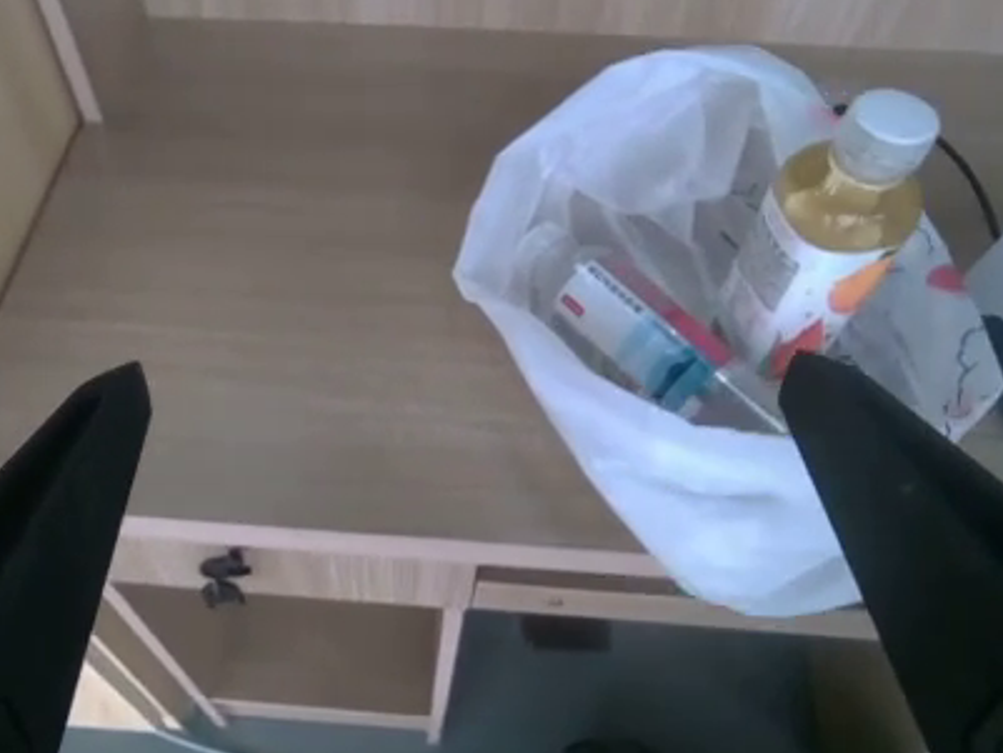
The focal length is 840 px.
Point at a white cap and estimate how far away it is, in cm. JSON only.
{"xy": [889, 131], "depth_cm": 36.7}
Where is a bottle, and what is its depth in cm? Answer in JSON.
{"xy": [844, 203], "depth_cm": 39.8}
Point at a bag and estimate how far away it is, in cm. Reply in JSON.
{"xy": [639, 176], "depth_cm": 55.8}
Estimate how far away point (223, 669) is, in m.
1.00
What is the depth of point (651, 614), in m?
0.56
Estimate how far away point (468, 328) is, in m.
0.53
